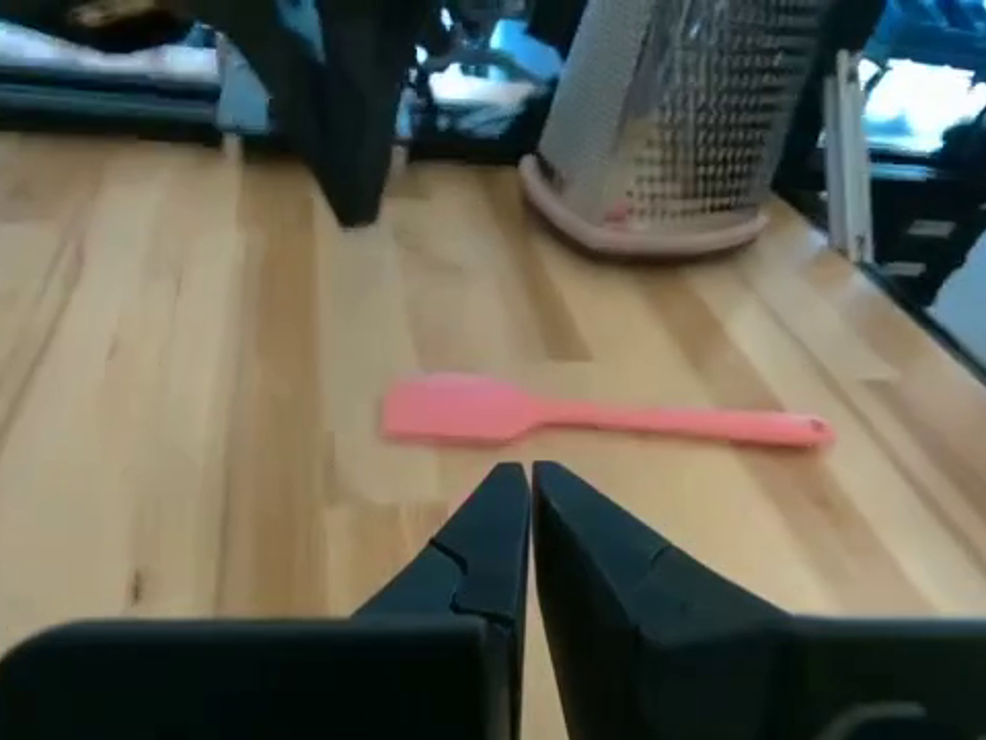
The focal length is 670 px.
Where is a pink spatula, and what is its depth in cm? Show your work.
Location: (463, 410)
Edges: (385, 408), (761, 412)
Size in pixels = sqrt((761 - 385)^2 + (412 - 408)^2) = 376 px
True size ≈ 17.7 cm
Depth = focal length * true size / size in pixels = 670 * 17.7 / 376 = 31.5 cm
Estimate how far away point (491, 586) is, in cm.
6.5
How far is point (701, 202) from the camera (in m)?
0.403
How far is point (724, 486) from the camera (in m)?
0.280
